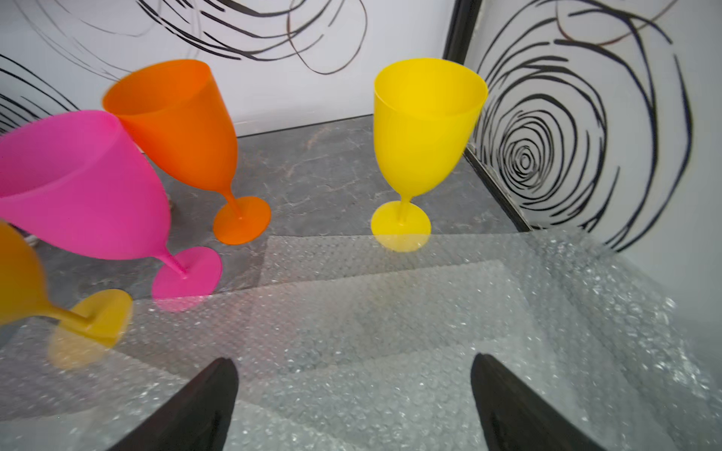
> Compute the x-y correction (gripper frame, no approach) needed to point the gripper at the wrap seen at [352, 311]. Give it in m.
Left 0.004 m / down 0.101 m.
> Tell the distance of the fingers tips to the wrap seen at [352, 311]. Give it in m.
0.166 m.
